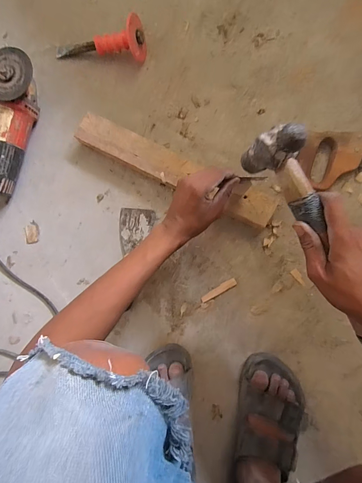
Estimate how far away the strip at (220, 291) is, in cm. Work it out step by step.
Opposite edges: (201, 300), (236, 280)
True span ~ 7.7 cm
Span in pixels = sqrt((236 - 201)**2 + (300 - 280)**2) = 40 px
Focal length ~ 280 px
Distance = focal length * true span / span in pixels = 280 * 7.7 / 40 = 53.9 cm
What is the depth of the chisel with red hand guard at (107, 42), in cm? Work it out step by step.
Opposite edges: (57, 51), (146, 55)
True span ~ 18.2 cm
Span in pixels = sqrt((146 - 57)**2 + (55 - 51)**2) = 89 px
Distance = focal length * true span / span in pixels = 280 * 18.2 / 89 = 57.3 cm
